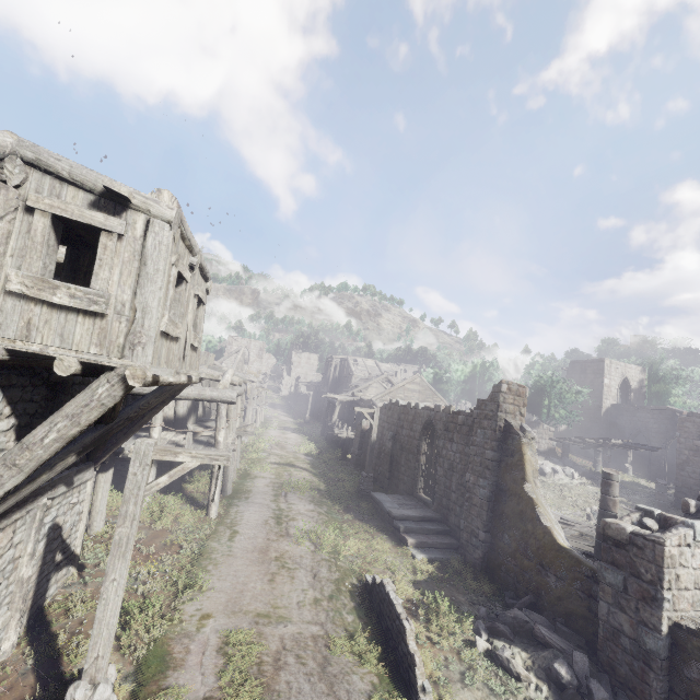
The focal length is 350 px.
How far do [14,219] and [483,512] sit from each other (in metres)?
14.7

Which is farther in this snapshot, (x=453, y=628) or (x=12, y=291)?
(x=453, y=628)

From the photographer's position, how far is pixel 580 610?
910cm

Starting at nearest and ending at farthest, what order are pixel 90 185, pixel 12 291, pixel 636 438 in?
pixel 12 291, pixel 90 185, pixel 636 438

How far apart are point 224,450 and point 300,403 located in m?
62.7

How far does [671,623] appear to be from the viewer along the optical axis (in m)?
7.30

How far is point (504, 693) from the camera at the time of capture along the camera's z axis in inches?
300

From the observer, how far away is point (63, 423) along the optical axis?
514 centimetres

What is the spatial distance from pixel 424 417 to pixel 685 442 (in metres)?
19.4

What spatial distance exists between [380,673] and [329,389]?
2010 inches

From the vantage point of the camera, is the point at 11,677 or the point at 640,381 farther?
the point at 640,381

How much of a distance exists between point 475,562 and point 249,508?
8916 mm

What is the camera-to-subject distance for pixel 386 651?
8203 mm

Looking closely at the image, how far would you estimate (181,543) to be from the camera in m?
11.4

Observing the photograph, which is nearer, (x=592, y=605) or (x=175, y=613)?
(x=175, y=613)

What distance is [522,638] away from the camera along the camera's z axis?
9.09 metres

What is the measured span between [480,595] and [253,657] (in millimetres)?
7554

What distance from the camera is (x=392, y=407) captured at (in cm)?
2255

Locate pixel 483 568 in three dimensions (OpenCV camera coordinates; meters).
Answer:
(4.77, 7.76, 12.45)

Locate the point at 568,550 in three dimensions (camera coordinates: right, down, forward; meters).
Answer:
(6.11, 5.62, 9.80)

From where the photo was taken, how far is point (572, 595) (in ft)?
30.9

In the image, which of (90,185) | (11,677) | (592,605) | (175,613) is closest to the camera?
(90,185)

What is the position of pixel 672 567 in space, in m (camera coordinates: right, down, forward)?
(6.83, 4.60, 7.42)
